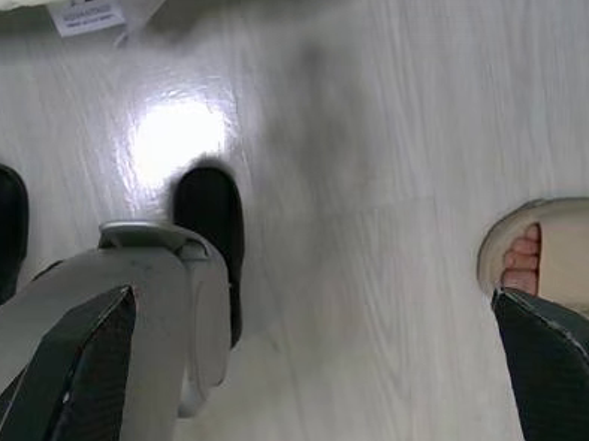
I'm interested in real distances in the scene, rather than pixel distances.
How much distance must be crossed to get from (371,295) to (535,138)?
23.2 centimetres

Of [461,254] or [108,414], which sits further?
[461,254]

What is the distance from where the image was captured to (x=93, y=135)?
1.980 feet

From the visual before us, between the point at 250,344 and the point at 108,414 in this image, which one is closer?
the point at 108,414

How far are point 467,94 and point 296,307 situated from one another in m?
0.283

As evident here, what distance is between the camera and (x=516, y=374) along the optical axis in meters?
0.109

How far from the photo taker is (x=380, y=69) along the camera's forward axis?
2.011 ft

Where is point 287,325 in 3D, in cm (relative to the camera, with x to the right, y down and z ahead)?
(-0.8, 11.4, 66.4)

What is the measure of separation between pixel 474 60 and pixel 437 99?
0.181 feet

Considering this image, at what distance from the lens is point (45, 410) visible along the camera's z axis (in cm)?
7.6

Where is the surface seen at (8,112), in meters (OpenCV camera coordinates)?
(-0.285, -0.107, 0.592)

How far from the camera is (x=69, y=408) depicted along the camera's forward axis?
0.256 ft

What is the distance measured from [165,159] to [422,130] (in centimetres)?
26.6

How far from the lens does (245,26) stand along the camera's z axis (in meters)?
0.603

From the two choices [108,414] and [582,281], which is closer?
[108,414]

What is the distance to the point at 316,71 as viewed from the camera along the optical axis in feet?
2.021

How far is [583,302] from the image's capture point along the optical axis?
0.604 metres

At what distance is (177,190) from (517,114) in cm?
35.1

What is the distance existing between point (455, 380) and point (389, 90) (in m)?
0.324

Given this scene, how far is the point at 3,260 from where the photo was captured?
1.898 feet

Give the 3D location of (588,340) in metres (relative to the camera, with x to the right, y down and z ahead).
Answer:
(0.042, 0.017, 0.089)
